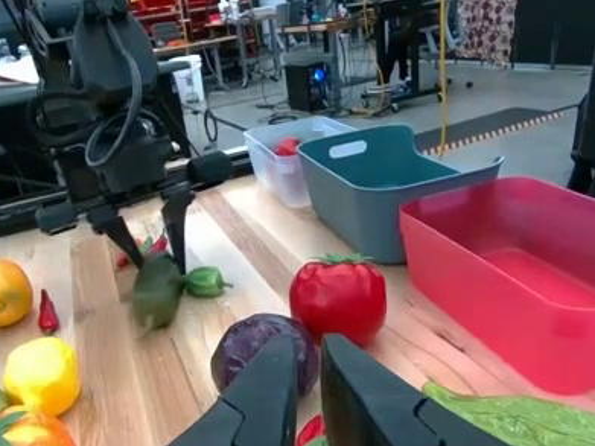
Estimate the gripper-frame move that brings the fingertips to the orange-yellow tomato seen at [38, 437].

Left: 121 mm, then down: 106 mm, then forward: 103 mm.

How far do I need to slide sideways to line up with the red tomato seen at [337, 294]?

Right: 38 mm.

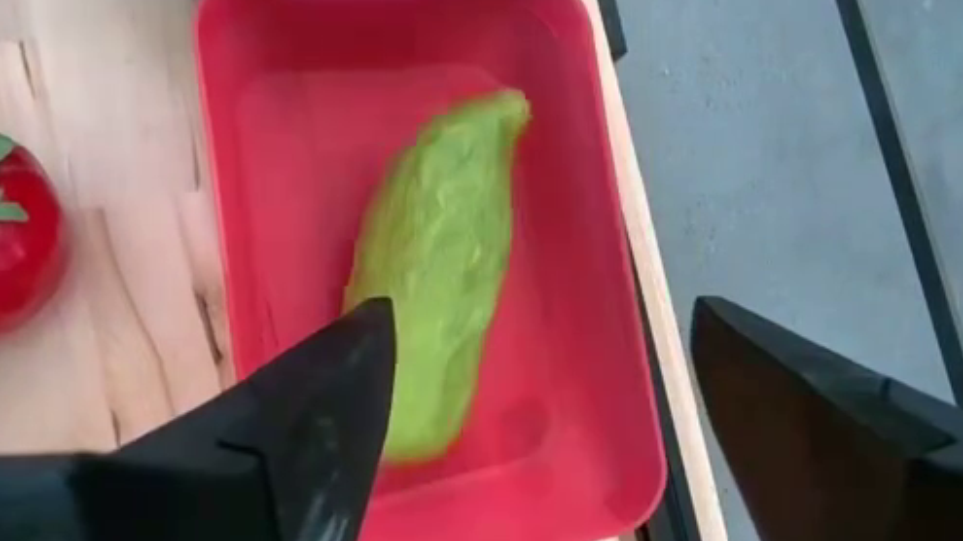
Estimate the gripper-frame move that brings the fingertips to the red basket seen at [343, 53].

Left: 66 mm, then up: 30 mm, then forward: 152 mm.

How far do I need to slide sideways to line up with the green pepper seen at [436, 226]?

Left: 28 mm.

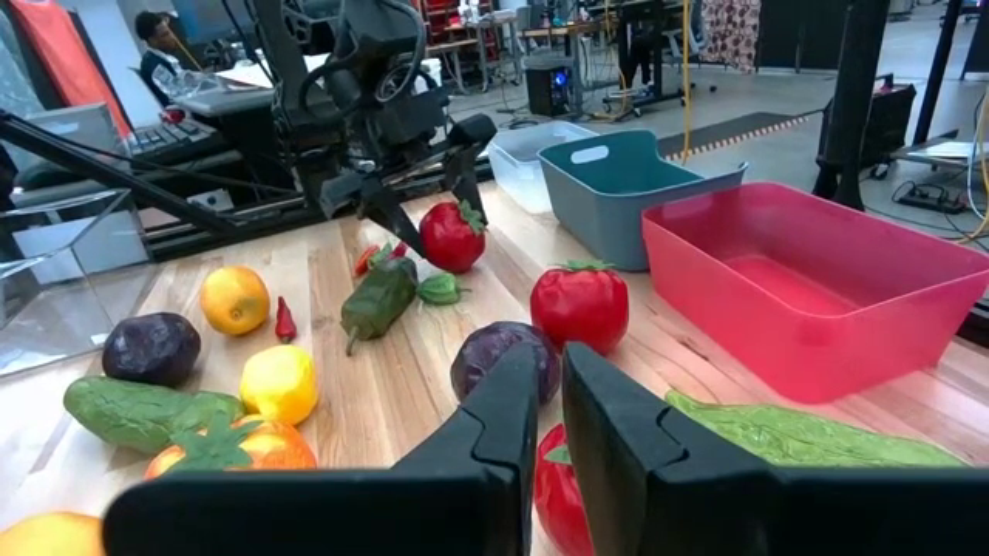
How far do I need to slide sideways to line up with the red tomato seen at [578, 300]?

Right: 38 mm.

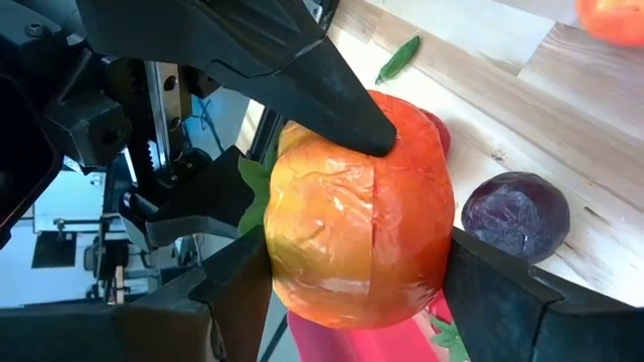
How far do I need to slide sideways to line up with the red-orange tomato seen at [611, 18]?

Right: 144 mm.

